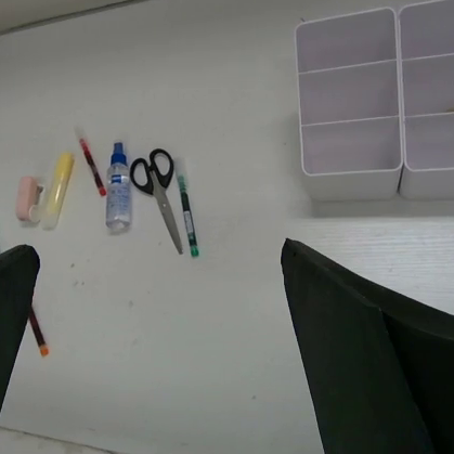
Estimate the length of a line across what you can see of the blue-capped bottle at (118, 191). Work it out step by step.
True size ≈ 13.2 cm
Endpoints: (118, 142), (118, 232)
Size in the image = 232 - 142 = 90 px
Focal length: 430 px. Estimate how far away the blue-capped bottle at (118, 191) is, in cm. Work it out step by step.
Distance from the camera = focal length * true size / size in the image = 430 * 13.2 / 90 = 63.1 cm
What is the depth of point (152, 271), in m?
0.535
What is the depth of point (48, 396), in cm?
51.5
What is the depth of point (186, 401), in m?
0.456
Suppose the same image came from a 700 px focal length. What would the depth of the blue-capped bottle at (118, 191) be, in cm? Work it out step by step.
Distance from the camera = focal length * true size / size in the image = 700 * 13.2 / 90 = 102.7 cm
